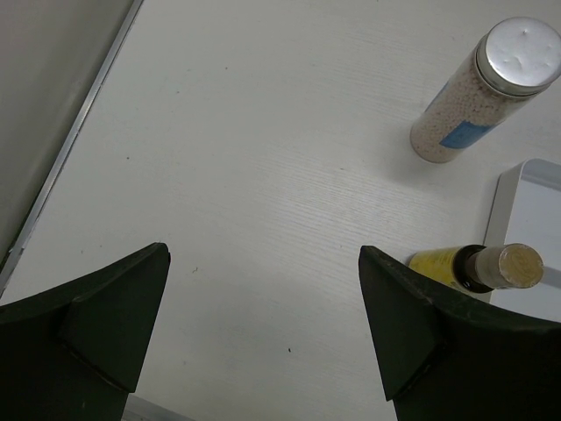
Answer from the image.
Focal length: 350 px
**Question:** point (174, 212) further from lens than point (370, 269)
**Answer:** yep

**Question:** I want to know how far point (183, 178) is from point (474, 131). I need it in cm. A rough figure will do.
**Answer:** 29

**Question:** point (381, 260) vs point (474, 131), which is further away
**Answer:** point (474, 131)

**Question:** Which has the larger distance to the camera, point (493, 121) or point (372, 370)?
**Answer:** point (372, 370)

**Question:** How far do you reckon point (370, 269) is from point (381, 260) (cm)? A rough figure will do.
**Answer:** 1

**Question:** Could you estimate how far point (183, 178) is from the camera (cm)? A rough figure will do.
**Answer:** 39

